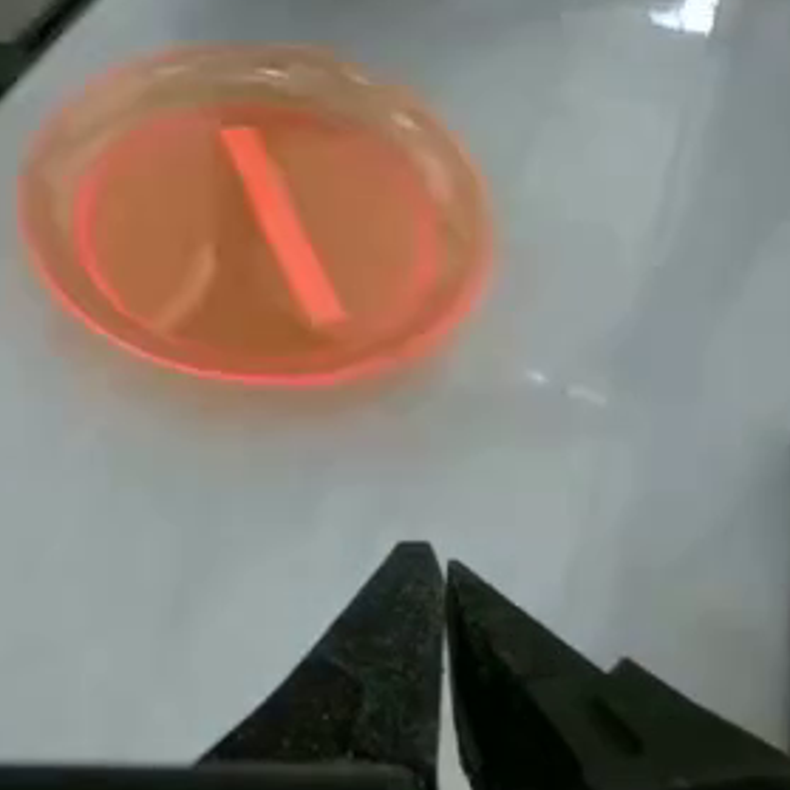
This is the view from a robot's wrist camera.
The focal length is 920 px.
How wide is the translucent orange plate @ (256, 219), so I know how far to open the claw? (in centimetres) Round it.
16 cm
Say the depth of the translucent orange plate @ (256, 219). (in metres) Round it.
0.31 m
